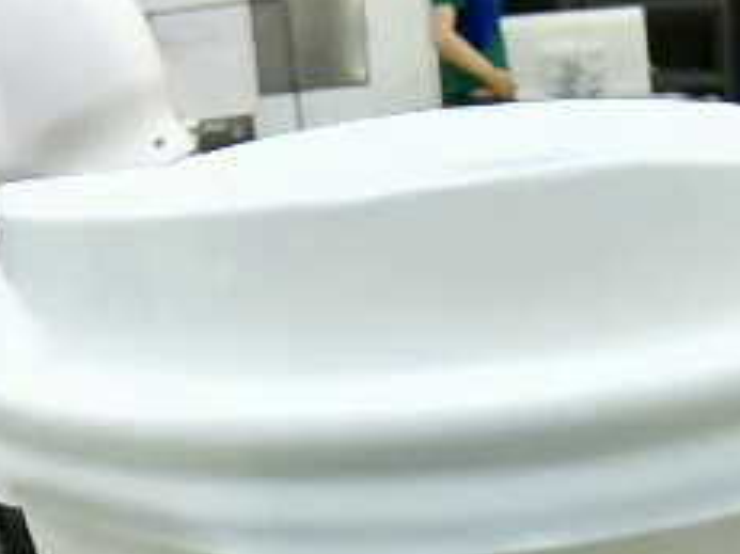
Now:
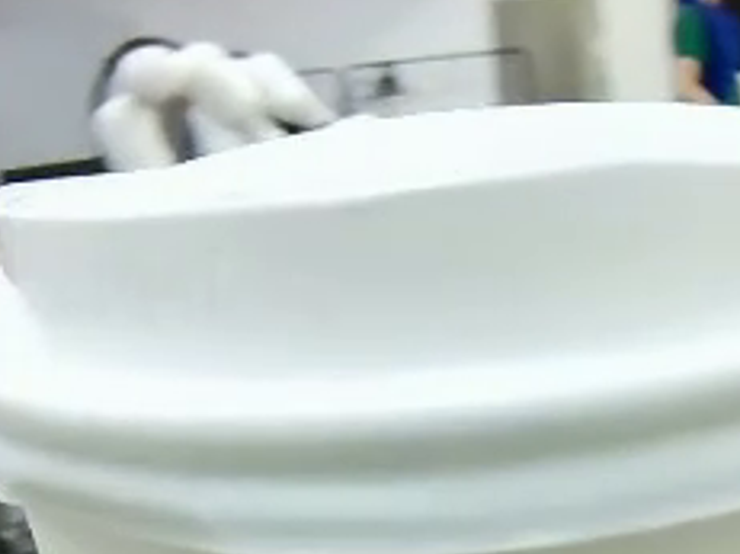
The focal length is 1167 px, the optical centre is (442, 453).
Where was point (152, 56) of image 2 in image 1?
out of view
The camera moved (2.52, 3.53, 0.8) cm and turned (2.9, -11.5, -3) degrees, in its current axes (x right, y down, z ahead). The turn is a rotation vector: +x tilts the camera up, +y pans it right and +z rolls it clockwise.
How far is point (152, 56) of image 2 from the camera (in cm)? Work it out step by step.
Match in image 1: out of view, so can't triangulate
Depth ≈ 207.6 cm
